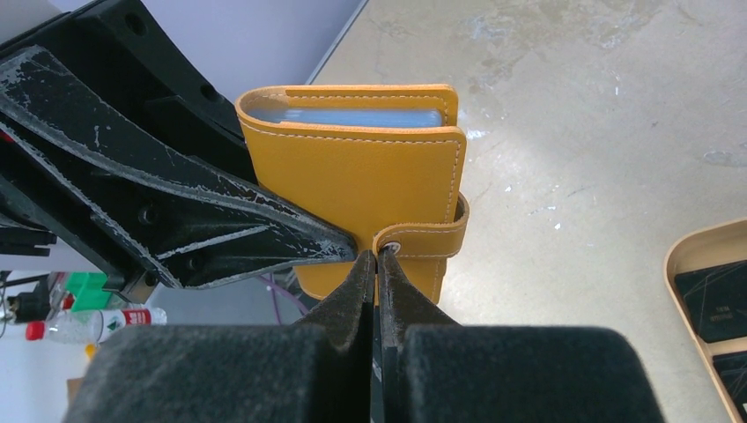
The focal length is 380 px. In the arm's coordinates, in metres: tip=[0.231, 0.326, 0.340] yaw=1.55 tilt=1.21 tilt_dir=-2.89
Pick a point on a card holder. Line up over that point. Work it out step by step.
Card holder: at (372, 175)
Where the gripper would land: (554, 288)
Gap right in the picture ≈ 0.015 m (measured in the arm's xy plane; from this camera angle, the point appears left of the landing spot)
Gap up in the picture ≈ 0.023 m
Picture right, in the arm's axes = (cos(yaw), sin(yaw)) = (cos(1.55), sin(1.55)) = (0.021, 1.000)
Picture up, in the arm's axes = (-sin(yaw), cos(yaw)) = (-1.000, 0.021)
Move = gap right * picture right + gap up * picture up = 0.015 * (0.021, 1.000) + 0.023 * (-1.000, 0.021) = (-0.023, 0.015) m
Target = tip + move = (0.231, 0.326) + (-0.023, 0.015) = (0.208, 0.341) m
Length of the move = sqrt((-0.023)^2 + 0.015^2) = 0.027 m
Lined up before the move (within 0.02 m)? 0.027 >= 0.02, so no
